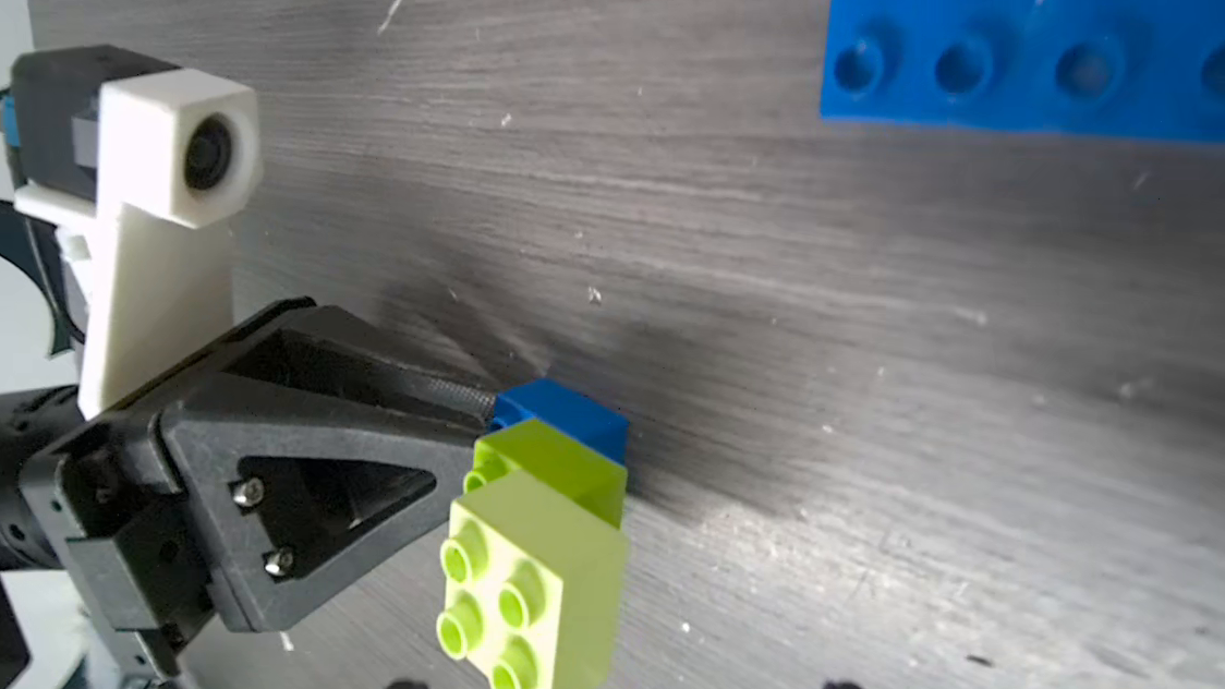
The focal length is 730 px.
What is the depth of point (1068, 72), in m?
0.104
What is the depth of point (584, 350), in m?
0.201
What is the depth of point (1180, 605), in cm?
12.0
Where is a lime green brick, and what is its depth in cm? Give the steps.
Location: (535, 558)
Edge pixels: (479, 669), (582, 507)
Size in pixels = √((582 − 479)² + (669 − 507)²) = 192 px
Physical size ≈ 3.7 cm
Depth = focal length × physical size / size in pixels = 730 × 3.7 / 192 = 14.1 cm
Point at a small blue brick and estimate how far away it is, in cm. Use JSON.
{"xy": [1102, 4], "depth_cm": 10.0}
